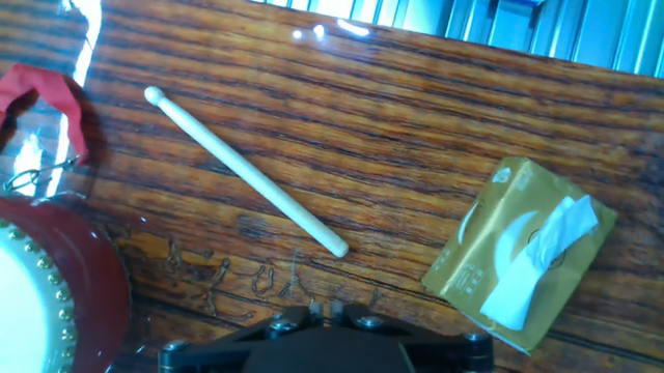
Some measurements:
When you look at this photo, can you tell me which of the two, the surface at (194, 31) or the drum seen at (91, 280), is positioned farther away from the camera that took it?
It's the surface at (194, 31).
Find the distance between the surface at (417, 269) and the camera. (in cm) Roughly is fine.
Looks like 43 cm.
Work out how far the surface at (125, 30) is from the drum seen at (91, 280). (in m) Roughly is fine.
My estimate is 0.22 m.
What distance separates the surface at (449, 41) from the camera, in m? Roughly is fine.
0.43 m or so.
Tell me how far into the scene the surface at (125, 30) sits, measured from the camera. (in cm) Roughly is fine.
Estimated at 42 cm.
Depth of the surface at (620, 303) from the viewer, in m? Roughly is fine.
Its depth is about 0.42 m.
